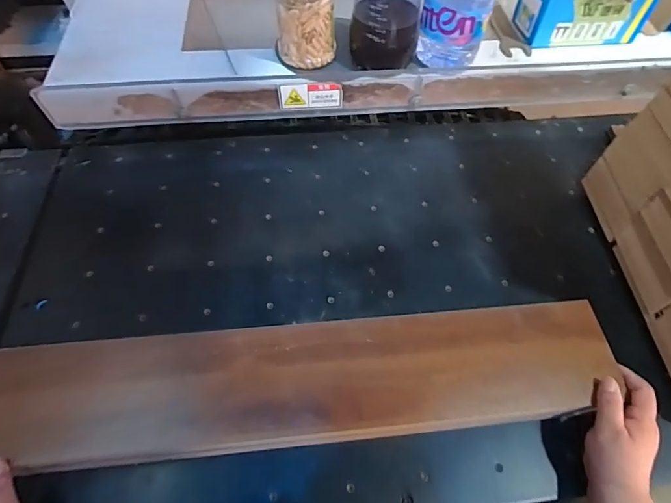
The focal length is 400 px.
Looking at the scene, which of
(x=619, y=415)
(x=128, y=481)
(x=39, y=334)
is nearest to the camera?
(x=619, y=415)

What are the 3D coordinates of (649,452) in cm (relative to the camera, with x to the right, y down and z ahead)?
(31.2, 20.0, 38.6)

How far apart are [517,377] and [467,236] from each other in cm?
23.9

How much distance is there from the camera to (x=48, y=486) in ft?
1.400

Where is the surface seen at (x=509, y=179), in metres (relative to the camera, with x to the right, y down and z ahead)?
(0.293, -0.121, 0.663)

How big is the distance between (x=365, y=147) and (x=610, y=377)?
0.492 meters

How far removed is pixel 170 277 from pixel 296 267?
178mm

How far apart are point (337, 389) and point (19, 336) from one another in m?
0.422

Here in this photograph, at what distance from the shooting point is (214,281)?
1.866 feet

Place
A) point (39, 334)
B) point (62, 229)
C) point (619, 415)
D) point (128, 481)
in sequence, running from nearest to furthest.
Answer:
point (619, 415) < point (128, 481) < point (39, 334) < point (62, 229)

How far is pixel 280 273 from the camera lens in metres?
0.571

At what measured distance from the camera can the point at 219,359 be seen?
0.441 meters

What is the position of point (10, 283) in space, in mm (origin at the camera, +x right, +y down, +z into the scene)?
(-447, 44, 569)

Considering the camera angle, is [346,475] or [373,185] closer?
[346,475]

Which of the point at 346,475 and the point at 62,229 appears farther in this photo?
the point at 62,229

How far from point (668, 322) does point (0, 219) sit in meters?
0.942

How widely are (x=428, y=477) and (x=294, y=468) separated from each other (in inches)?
5.89

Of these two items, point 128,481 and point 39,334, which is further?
point 39,334

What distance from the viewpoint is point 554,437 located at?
1.494 ft

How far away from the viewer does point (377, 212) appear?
0.631m

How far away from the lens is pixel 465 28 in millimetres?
575

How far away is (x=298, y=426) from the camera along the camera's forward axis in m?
0.413

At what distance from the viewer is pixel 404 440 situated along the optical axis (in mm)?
455
